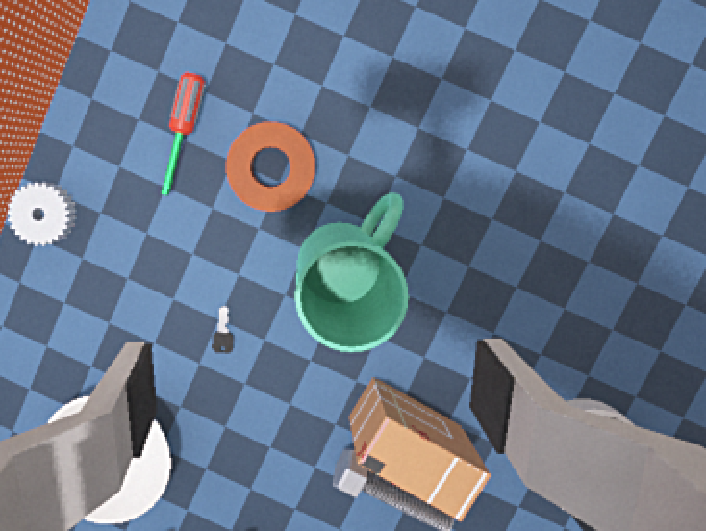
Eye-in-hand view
**Please report the distance between the lens and the screwdriver located at <183, 118>.**
Around 354 millimeters

**Give the depth of the gear located at <33, 218> relative to the camera.**
Around 361 millimeters

**What's the camera's distance to the key located at <224, 333>?**
Around 409 millimeters

**Range to the mug located at <353, 281>?**
Around 411 millimeters

**How long would a straight line from the bolt located at <385, 491> to the mug located at <353, 281> be?**
Around 172 millimeters

